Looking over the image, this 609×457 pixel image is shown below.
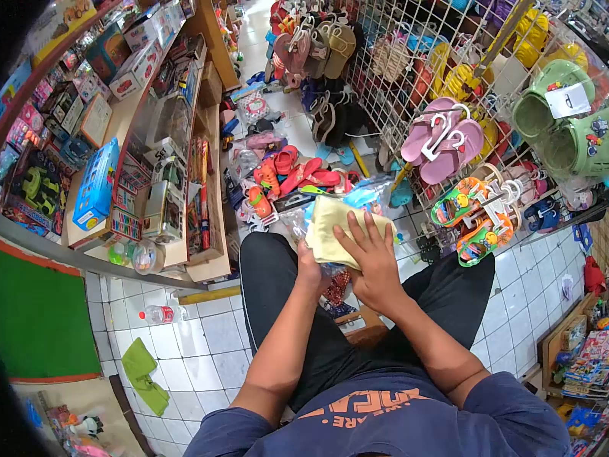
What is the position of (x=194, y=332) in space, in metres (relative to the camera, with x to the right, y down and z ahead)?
(-0.595, 0.541, 1.047)

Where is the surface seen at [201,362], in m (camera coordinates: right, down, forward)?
(-0.559, 0.687, 0.987)

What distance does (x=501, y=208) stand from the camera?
1.057ft

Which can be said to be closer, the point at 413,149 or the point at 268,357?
the point at 268,357

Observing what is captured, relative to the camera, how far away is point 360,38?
657 millimetres

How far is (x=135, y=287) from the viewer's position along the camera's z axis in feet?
3.742

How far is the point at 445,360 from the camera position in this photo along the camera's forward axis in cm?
29.5

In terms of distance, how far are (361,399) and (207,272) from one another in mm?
800

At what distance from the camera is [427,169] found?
0.503 m

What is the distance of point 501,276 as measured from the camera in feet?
3.131

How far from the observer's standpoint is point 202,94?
3.505 ft

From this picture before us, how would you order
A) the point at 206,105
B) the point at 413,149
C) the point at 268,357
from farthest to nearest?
the point at 206,105 > the point at 413,149 > the point at 268,357

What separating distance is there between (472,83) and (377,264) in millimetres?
433

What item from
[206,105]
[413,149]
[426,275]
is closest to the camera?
[413,149]

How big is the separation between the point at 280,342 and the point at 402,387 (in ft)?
0.761

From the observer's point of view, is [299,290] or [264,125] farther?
[264,125]

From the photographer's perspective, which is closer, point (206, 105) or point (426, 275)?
point (426, 275)

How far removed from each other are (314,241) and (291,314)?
6.06 inches

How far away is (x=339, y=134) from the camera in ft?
3.297

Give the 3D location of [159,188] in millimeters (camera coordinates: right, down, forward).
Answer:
(-413, -107, 559)

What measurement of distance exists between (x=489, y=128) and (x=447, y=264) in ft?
1.284

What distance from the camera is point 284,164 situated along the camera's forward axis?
1049 millimetres

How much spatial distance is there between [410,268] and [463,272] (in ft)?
1.768
